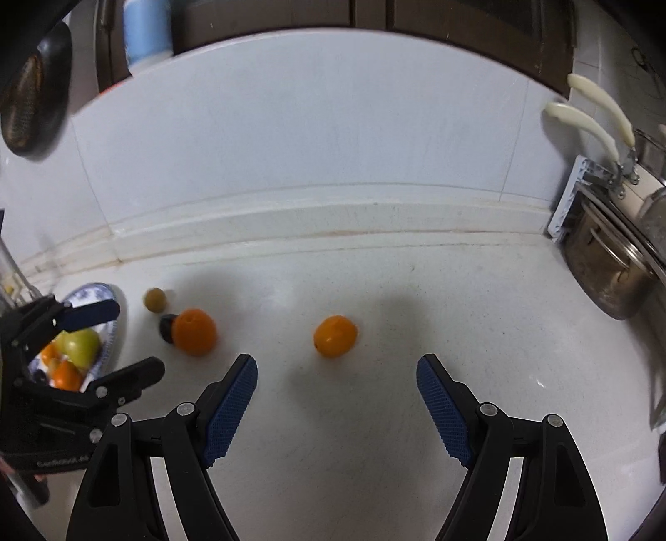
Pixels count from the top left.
### Depth to the spot at (x=450, y=230), please. In mm, please.
In this image, the depth of the spot at (x=450, y=230) is roughly 326 millimeters.

### Depth to the spot at (x=221, y=239), please. In mm, please.
In this image, the depth of the spot at (x=221, y=239) is roughly 298 millimeters.

### Depth to the spot at (x=228, y=239), please. In mm, please.
In this image, the depth of the spot at (x=228, y=239) is roughly 302 millimeters.

### Depth to the spot at (x=248, y=391), please. In mm, please.
In this image, the depth of the spot at (x=248, y=391) is roughly 101 millimeters.

### Depth to the spot at (x=489, y=252), please. In mm, please.
In this image, the depth of the spot at (x=489, y=252) is roughly 301 millimeters.

### Depth to the spot at (x=305, y=137), please. In mm, please.
In this image, the depth of the spot at (x=305, y=137) is roughly 237 millimeters.

